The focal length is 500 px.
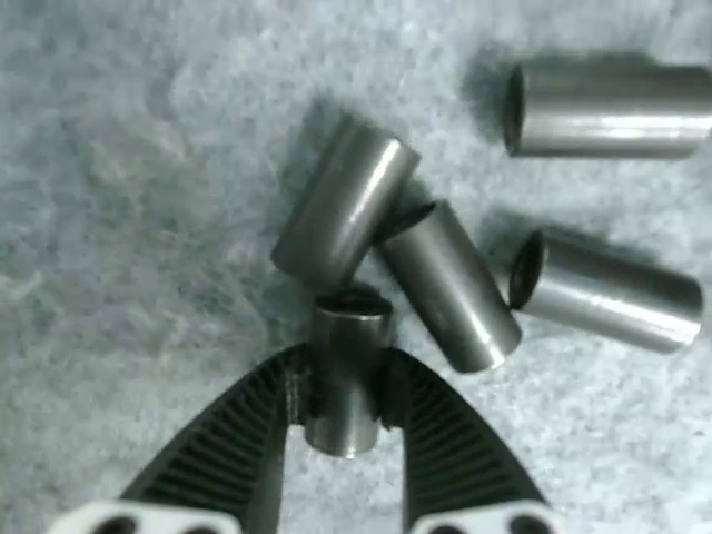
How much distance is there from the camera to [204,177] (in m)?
0.111

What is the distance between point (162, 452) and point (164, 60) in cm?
7.8

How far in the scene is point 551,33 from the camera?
0.100 meters

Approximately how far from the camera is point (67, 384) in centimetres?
12.8

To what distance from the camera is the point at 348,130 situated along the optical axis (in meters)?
0.095

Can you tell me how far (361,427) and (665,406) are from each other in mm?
73

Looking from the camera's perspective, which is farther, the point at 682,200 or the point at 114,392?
the point at 114,392

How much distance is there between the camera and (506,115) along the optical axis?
0.102m

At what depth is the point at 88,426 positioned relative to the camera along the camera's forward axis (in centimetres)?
13.1

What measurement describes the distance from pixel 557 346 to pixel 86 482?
127 millimetres

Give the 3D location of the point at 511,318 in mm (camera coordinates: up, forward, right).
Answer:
(-11, 105, 30)

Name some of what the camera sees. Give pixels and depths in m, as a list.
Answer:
- held sleeve (350, 323): 0.102 m

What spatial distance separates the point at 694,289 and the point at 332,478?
9.5 cm

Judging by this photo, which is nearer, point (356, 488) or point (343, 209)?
point (343, 209)

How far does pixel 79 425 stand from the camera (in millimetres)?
131

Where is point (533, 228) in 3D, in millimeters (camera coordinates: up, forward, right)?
(9, 110, 36)

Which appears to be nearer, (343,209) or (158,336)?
(343,209)

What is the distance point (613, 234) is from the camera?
0.358 ft
